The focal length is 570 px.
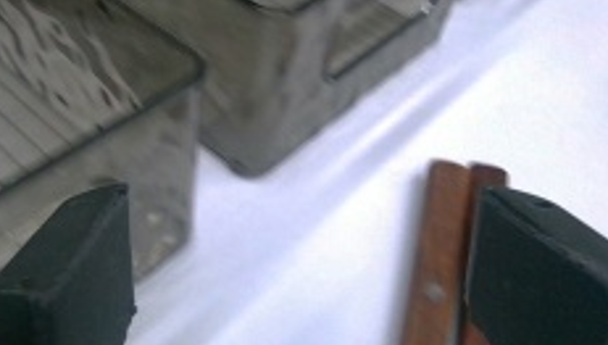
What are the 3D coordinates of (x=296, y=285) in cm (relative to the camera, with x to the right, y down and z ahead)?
(-0.3, 3.9, 19.9)

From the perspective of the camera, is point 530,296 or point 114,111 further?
point 114,111

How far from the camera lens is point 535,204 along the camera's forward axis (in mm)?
95

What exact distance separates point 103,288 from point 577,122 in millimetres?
260

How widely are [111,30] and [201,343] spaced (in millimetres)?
102

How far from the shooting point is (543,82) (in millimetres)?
301

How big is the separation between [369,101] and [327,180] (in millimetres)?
55

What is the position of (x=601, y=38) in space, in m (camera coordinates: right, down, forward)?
(0.165, -0.075, 0.337)

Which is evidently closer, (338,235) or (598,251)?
(598,251)

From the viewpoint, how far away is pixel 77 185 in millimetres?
131

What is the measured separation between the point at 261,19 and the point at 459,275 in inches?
4.25

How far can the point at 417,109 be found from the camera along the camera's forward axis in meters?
0.271

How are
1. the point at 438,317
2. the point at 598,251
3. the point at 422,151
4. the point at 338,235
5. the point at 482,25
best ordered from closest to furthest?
1. the point at 598,251
2. the point at 438,317
3. the point at 338,235
4. the point at 422,151
5. the point at 482,25

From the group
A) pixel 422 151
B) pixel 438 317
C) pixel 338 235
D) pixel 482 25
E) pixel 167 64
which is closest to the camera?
pixel 167 64

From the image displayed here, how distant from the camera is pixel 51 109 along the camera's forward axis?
230mm

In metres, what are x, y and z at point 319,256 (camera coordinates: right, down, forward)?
(0.005, 0.031, 0.209)

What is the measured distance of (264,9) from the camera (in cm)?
16.9

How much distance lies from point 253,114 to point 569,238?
0.134 meters

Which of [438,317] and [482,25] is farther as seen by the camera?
[482,25]

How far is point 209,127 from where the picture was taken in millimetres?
221

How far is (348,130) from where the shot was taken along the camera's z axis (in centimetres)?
25.4

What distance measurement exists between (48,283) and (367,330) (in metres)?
0.143

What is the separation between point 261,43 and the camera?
178 mm
